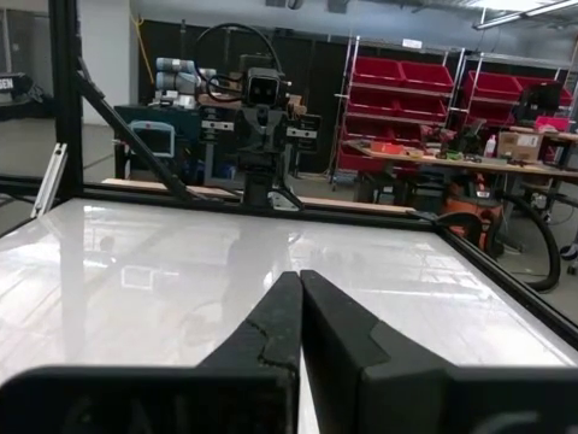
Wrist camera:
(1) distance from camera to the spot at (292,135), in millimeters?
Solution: approximately 594 mm
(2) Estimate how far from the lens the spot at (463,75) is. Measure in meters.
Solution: approximately 3.932 m
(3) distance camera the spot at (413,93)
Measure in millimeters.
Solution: approximately 3689 mm
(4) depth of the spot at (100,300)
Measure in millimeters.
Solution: approximately 410 mm
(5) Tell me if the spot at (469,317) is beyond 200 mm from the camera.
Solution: yes
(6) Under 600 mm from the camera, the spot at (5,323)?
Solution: yes
